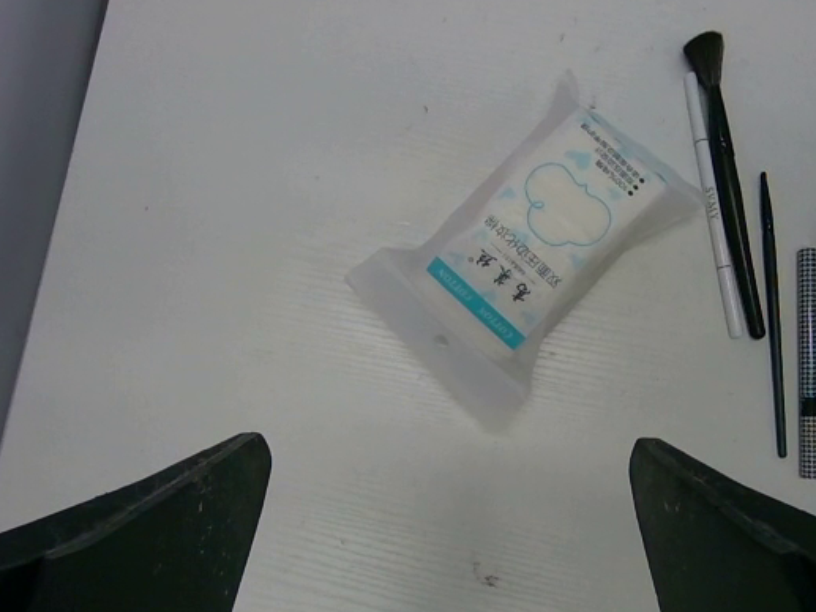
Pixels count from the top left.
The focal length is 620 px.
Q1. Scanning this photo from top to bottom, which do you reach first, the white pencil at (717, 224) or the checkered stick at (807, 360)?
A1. the white pencil

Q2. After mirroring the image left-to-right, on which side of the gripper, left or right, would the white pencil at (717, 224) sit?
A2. left

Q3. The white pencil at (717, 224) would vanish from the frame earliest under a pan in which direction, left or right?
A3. left

